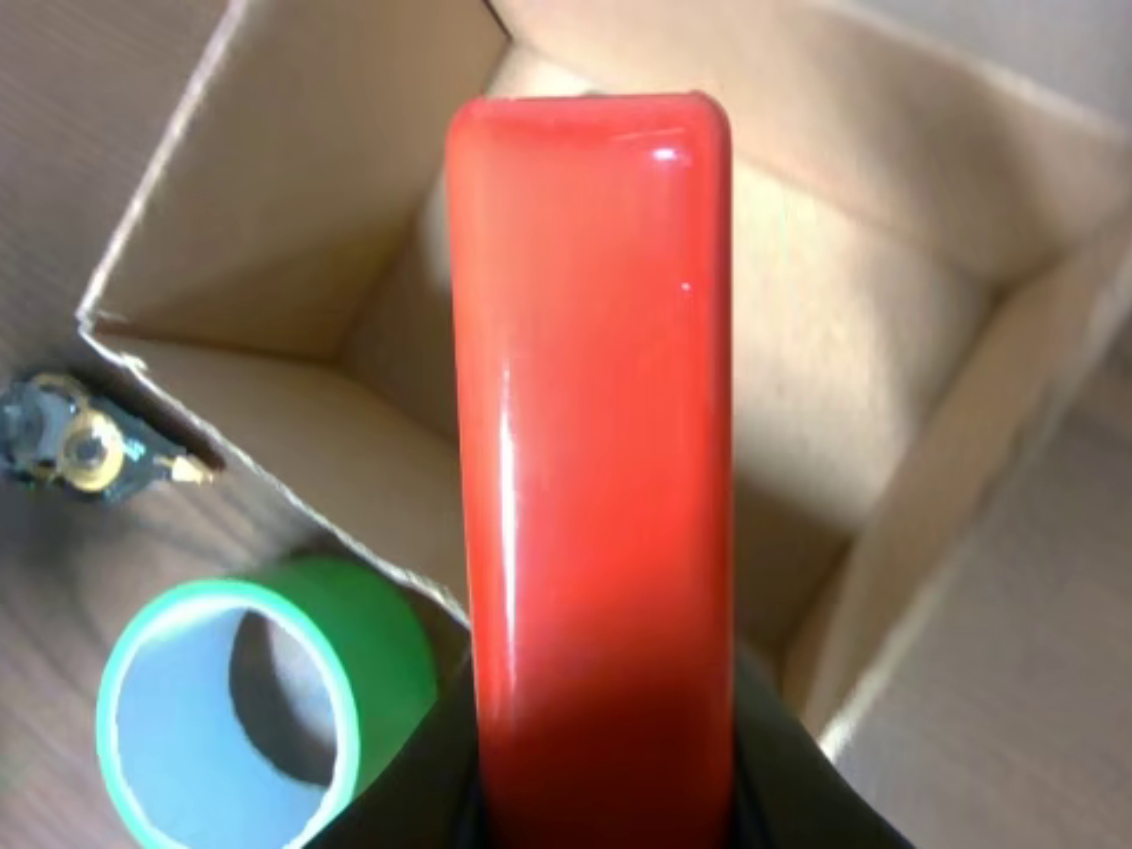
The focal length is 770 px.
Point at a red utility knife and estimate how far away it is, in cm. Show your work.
Pixel: (586, 175)
Endpoints: (462, 472), (729, 471)
Apparent span = √((729 - 462)² + (472 - 471)²) = 267 px
True span ≈ 2.2 cm
Depth = focal length · true span / apparent span = 770 · 2.2 / 267 = 6.3 cm
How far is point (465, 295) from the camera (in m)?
0.061
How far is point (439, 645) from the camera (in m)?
0.262
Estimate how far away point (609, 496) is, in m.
0.062
